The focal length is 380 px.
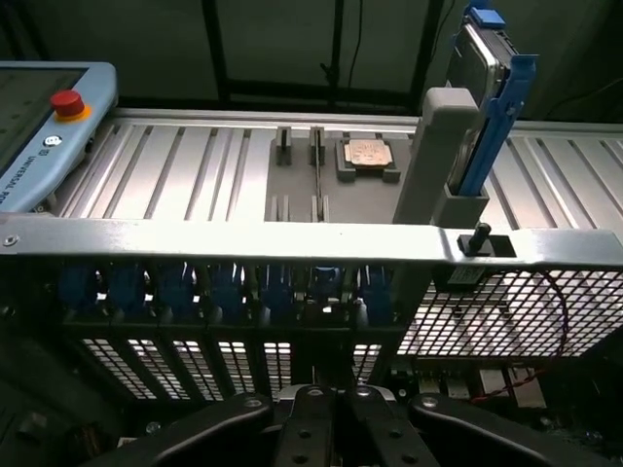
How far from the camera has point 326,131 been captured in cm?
48.1

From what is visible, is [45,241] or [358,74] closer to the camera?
[45,241]

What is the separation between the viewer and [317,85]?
1.473 metres

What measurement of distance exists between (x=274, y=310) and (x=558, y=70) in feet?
5.851

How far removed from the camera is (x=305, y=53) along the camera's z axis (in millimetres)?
1382

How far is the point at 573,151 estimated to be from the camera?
46.7 cm

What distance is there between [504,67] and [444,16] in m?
1.261

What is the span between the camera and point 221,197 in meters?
0.397

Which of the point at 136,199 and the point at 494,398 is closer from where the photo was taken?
the point at 494,398

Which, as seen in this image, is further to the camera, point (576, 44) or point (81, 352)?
point (576, 44)

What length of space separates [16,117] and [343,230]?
1.503ft

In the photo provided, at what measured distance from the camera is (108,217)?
372mm

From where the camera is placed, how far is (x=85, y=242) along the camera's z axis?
131 mm

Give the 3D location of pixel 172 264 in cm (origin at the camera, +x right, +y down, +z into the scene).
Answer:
(-5.5, 1.0, 15.4)

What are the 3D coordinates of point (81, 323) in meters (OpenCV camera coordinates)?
(-0.095, 0.035, 0.157)

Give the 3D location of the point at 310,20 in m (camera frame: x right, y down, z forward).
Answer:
(-0.002, -0.741, 1.296)

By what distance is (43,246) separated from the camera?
13.0 centimetres

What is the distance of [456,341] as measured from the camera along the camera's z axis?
8.34 inches

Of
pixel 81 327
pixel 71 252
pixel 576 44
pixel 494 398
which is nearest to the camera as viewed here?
pixel 71 252

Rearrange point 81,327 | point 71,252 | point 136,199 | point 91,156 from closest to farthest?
point 71,252, point 81,327, point 136,199, point 91,156

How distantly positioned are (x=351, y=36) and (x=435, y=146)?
1234mm

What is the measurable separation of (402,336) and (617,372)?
6.29 inches

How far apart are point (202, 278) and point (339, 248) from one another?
0.205 ft
